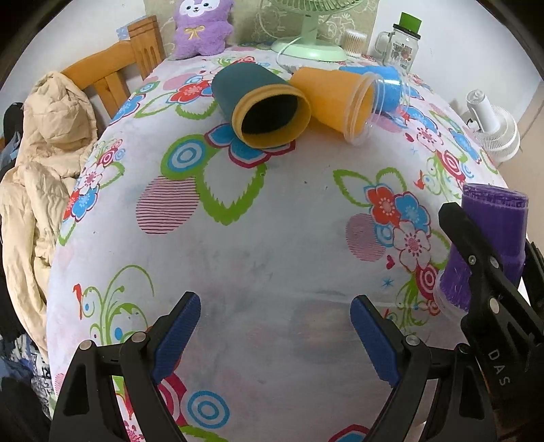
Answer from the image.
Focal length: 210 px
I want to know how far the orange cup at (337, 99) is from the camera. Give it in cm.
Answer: 14.0 centimetres
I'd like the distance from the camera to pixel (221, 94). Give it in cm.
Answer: 15.7 centimetres
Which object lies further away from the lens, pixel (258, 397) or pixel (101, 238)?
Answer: pixel (101, 238)
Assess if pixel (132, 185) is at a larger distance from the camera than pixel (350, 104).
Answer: yes
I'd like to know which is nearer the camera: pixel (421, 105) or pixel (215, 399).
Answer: pixel (215, 399)
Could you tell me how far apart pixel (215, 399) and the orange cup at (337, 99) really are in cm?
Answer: 23.4 centimetres
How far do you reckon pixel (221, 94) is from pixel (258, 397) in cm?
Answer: 23.8 centimetres
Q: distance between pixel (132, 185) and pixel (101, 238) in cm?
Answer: 5.7 centimetres
